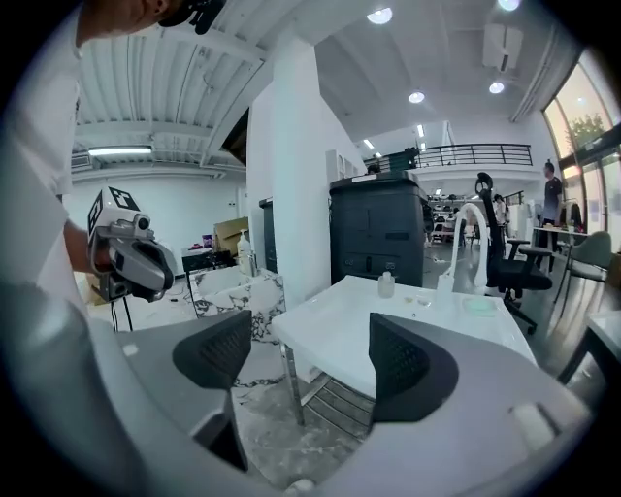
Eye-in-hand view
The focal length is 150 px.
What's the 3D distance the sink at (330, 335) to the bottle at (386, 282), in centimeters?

Roughly 32.5 centimeters.

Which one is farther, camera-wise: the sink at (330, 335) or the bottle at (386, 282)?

The bottle.

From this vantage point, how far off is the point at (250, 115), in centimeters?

Roughly 133.2 centimeters.

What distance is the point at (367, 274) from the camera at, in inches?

Roughly 31.6 inches.

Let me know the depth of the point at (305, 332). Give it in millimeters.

Roughly 369 millimeters.

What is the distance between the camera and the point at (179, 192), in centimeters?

Roughly 290.7 centimeters.

